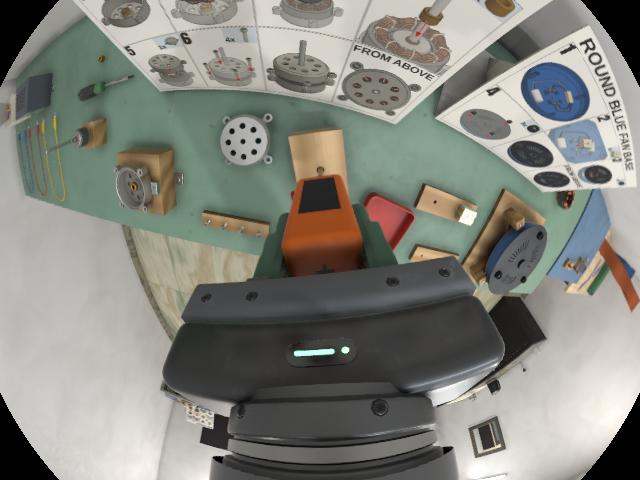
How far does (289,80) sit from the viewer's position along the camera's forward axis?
0.23 metres

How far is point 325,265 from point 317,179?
0.09m

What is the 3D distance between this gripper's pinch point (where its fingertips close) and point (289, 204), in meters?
0.23

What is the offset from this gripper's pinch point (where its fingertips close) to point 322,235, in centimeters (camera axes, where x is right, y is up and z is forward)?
(-0.1, -1.4, -5.8)

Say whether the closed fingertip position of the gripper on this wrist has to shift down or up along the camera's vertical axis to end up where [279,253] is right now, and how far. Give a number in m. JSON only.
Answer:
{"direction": "down", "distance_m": 0.023}

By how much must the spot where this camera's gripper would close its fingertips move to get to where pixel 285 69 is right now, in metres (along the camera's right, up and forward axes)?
(-0.046, 0.200, 0.045)

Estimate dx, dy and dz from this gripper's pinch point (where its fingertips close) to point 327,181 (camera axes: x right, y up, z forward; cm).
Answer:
(0.4, 3.2, 0.7)

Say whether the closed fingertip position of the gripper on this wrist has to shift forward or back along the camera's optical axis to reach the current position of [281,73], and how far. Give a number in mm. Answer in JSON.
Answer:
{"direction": "forward", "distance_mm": 54}

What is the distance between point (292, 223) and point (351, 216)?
3.3cm

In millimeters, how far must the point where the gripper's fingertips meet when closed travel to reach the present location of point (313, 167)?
141

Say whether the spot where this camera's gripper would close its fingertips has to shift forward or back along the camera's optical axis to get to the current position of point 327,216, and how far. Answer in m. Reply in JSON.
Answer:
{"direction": "back", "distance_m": 0.044}

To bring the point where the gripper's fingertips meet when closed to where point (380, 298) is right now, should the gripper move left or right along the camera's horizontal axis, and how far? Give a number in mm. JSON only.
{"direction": "right", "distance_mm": 17}

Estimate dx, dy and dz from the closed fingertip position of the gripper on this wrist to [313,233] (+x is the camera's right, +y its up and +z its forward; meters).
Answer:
(-0.006, -0.012, -0.057)

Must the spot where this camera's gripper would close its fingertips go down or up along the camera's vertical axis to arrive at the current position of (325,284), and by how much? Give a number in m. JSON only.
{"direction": "down", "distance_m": 0.031}

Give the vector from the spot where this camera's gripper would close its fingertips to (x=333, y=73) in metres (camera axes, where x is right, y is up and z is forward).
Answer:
(0.014, 0.188, 0.043)

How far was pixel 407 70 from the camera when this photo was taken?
0.17 meters

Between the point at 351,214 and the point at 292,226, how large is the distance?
3.4 centimetres

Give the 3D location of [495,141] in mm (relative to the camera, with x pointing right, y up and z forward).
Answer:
(322, 181, 268)

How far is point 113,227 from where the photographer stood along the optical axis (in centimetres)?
111.1

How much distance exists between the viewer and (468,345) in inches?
1.70
